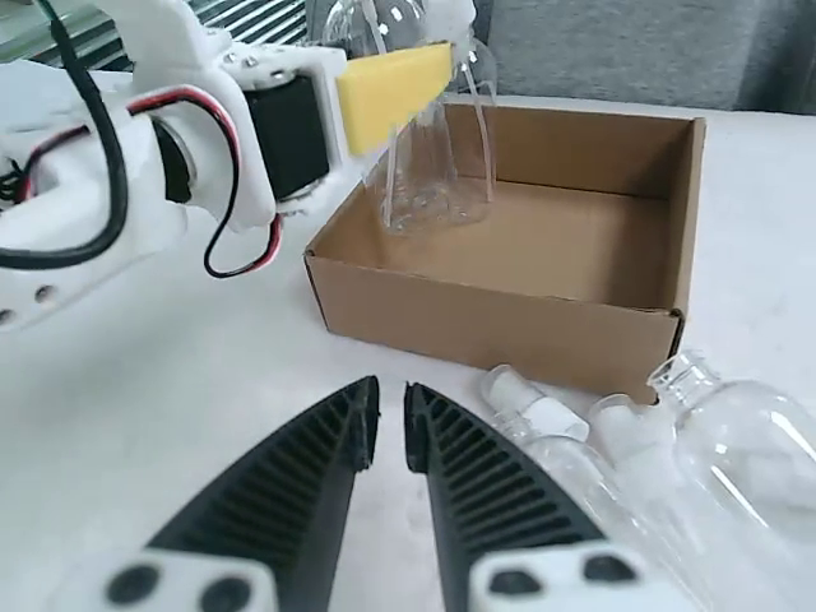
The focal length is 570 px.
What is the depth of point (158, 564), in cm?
7.2
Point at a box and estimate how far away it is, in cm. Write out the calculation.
Pixel: (510, 325)
Edges: (328, 222), (692, 262)
Size in the image = √((692 - 328)² + (262 - 222)²) = 366 px
Real size ≈ 15.2 cm
Distance = focal length · real size / size in the image = 570 · 15.2 / 366 = 23.7 cm
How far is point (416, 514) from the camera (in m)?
0.21
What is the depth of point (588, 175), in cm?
32.9
